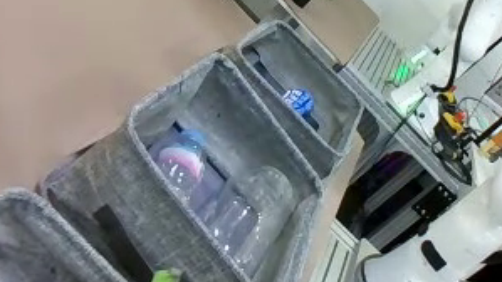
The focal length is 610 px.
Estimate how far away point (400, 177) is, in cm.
247.5
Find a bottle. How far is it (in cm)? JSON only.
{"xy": [180, 158], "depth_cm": 68.1}
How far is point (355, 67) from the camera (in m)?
2.145
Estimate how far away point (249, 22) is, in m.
1.169
